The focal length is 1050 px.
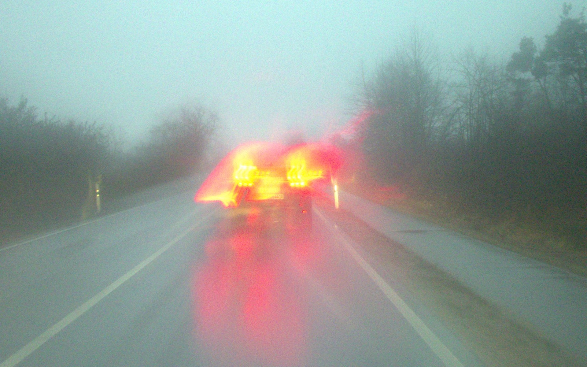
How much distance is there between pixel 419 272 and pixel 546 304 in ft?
11.4

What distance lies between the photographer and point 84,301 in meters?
11.2

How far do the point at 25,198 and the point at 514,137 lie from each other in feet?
93.4

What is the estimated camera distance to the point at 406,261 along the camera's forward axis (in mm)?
18040

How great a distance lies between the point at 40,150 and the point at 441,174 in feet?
61.9

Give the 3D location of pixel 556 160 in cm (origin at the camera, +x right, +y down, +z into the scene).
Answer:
(1182, -86, 4677)

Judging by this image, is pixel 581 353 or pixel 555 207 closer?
pixel 581 353

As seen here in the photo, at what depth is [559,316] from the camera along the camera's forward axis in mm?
11901

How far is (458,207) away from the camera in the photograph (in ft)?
118

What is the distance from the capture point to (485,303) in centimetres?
1294

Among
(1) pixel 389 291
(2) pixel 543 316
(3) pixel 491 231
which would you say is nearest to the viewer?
(2) pixel 543 316

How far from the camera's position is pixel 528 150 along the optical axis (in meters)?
56.7

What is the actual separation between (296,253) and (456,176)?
67.1 feet

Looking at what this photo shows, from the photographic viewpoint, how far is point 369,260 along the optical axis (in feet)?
55.4

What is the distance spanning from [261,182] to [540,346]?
1203 centimetres

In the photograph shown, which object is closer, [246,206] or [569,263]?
[569,263]

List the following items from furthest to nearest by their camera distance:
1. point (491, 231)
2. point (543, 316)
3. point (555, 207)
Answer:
point (491, 231) → point (555, 207) → point (543, 316)

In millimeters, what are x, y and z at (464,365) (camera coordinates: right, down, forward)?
(1322, 1412, 7997)

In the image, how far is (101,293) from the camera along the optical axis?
457 inches

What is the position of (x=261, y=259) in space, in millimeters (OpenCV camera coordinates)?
(-608, 1619, 21404)

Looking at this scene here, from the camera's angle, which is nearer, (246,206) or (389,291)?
(389,291)

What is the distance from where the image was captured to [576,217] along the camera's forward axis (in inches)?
863

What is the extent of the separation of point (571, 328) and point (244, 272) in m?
11.2
